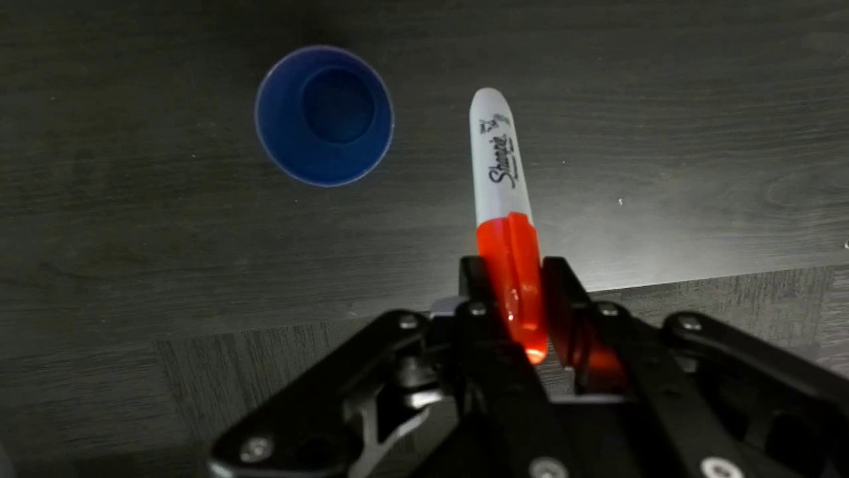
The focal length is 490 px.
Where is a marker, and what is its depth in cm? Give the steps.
Pixel: (508, 246)
Edge pixels: (477, 230), (532, 222)
Size in pixels = √((532 - 477)² + (230 - 222)²) = 56 px
Physical size ≈ 2.0 cm
Depth = focal length · physical size / size in pixels = 490 · 2.0 / 56 = 17.5 cm
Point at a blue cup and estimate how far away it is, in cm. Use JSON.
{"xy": [322, 111], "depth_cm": 34.2}
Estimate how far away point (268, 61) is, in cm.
33.0
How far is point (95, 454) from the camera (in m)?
1.14
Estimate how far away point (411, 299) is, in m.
0.40
